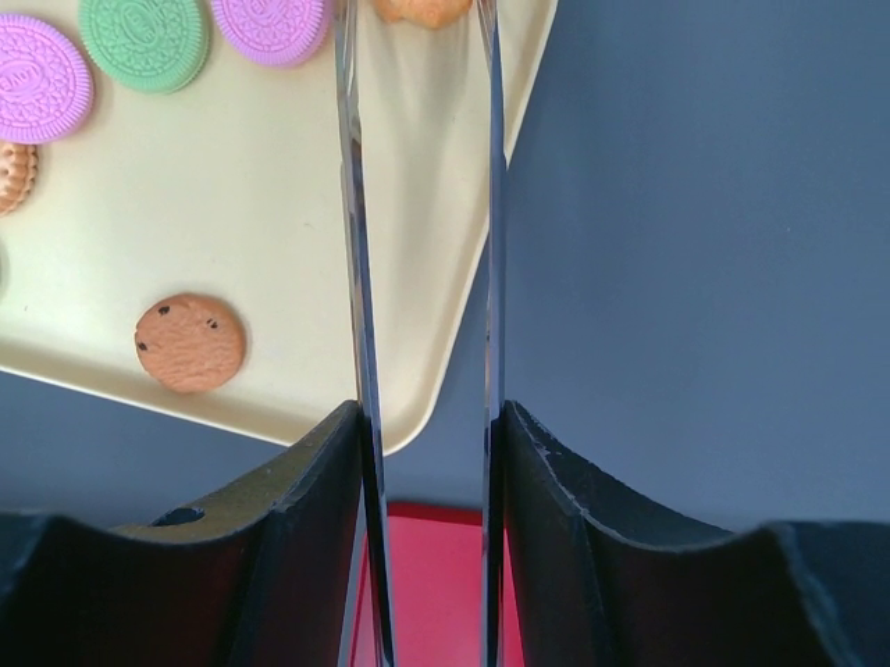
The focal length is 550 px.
Suppose a fan blew on the pink cookie near (276, 34) from the side that faces the centre of the picture. Which way would it get pushed, right or left?
a) left
b) right

a

If this photo were printed and then turned round through a full circle, which side would the brown speckled cookie near (189, 334) be on, right or left?
a) right
b) left

b

With pixel columns counted from the left edge, is the brown speckled cookie near (189, 334)'s column minus the centre column negative or positive?
a) positive
b) negative

b

If the pink cookie near (276, 34) stays put and the orange cookie near (17, 156) is nudged sideways toward it, is the orange cookie near (17, 156) nudged right or left?
a) right
b) left

a

To blur out the green cookie near (149, 45) for privacy, which half of the image can stay sharp, left or right?
a) right
b) left

a

Suppose the photo is turned upside down. Does the pink cookie near (276, 34) end up nearer the top than the orange cookie near (17, 156)?
a) yes
b) no

b

